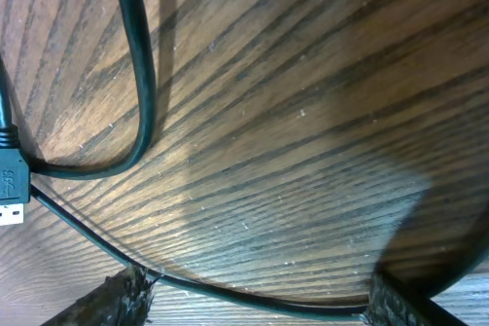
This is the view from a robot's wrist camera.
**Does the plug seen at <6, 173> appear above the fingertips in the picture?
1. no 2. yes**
2

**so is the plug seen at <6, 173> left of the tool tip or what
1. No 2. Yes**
2

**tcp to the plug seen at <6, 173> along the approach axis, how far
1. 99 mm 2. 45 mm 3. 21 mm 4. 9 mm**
2

